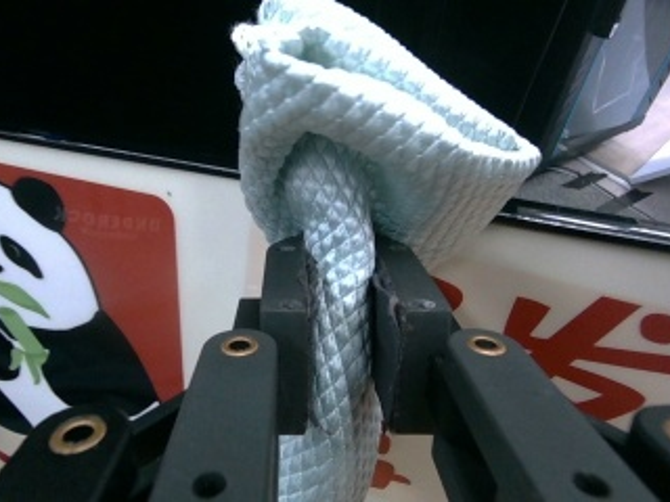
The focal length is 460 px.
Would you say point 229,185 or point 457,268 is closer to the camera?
point 457,268

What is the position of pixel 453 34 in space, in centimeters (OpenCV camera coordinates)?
(33.3, -61.5, 131.5)

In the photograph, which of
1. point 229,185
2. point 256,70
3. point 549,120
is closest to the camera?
point 256,70

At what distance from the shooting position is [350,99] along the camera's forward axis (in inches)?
2.90

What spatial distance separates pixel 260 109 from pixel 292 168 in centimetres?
1.3

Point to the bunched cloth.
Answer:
[359, 157]

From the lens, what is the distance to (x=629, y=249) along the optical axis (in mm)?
109

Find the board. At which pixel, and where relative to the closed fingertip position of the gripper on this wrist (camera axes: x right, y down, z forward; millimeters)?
(116, 220), offset (-68, -16, 24)

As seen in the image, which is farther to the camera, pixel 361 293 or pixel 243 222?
pixel 243 222

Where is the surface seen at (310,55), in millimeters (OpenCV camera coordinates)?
(-4, -32, 75)

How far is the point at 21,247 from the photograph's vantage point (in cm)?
15.0

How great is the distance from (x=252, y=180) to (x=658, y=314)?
10.1 centimetres

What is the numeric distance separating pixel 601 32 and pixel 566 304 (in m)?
1.400

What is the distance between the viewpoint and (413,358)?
0.242 feet

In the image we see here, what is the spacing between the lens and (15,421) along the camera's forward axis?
0.201 metres

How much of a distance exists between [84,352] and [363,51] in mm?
155

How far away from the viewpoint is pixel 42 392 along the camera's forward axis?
0.610ft

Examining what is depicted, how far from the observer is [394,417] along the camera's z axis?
0.077 meters

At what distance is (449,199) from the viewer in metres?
0.085
